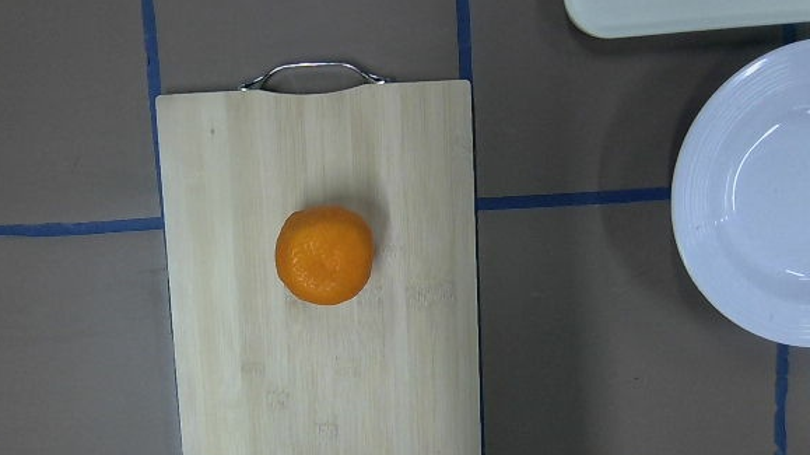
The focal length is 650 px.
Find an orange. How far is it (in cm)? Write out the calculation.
Position in the image: (326, 242)
Opposite edges: (324, 206), (324, 304)
Size in the image = 304 − 206 = 98 px
Real size ≈ 6.8 cm
Depth = focal length × real size / size in the image = 650 × 6.8 / 98 = 45.1 cm
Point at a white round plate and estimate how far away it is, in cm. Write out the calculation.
Position in the image: (740, 198)
Opposite edges: (740, 70), (740, 325)
Size in the image = 325 − 70 = 255 px
Real size ≈ 18.5 cm
Depth = focal length × real size / size in the image = 650 × 18.5 / 255 = 47.2 cm
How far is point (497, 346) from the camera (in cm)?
51.2
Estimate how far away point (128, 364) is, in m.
0.529
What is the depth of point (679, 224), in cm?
47.8
